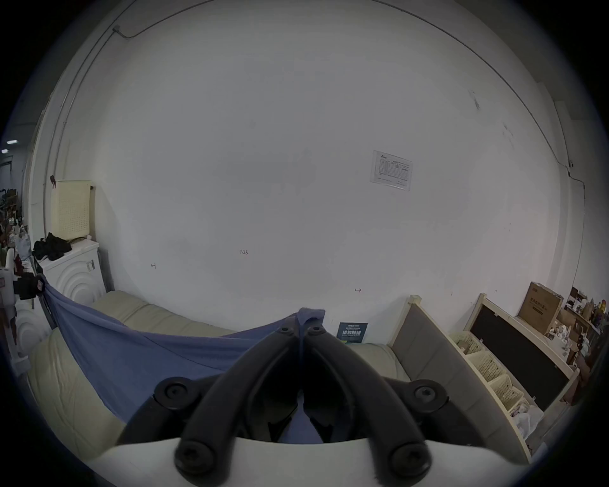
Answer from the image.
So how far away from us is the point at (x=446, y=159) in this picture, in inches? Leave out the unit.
30.6

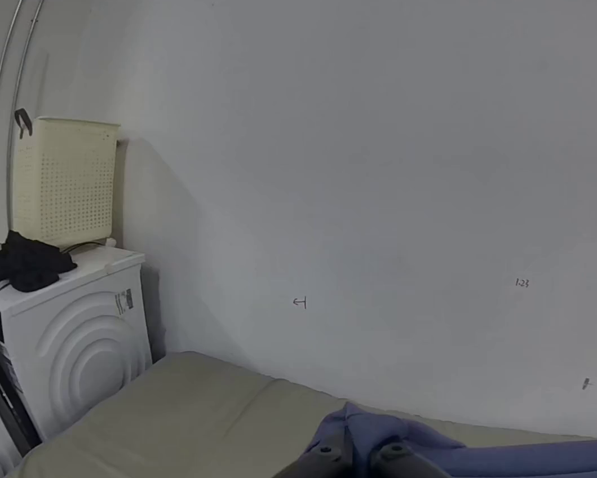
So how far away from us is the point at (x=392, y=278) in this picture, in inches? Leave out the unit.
34.5

